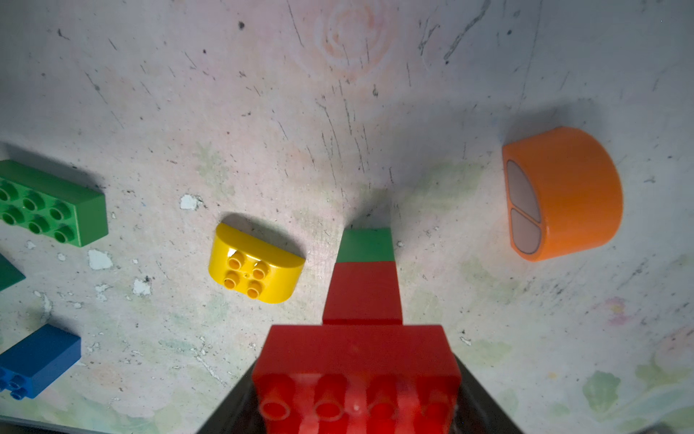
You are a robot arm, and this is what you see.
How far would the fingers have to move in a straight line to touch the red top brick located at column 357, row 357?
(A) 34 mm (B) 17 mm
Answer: (A)
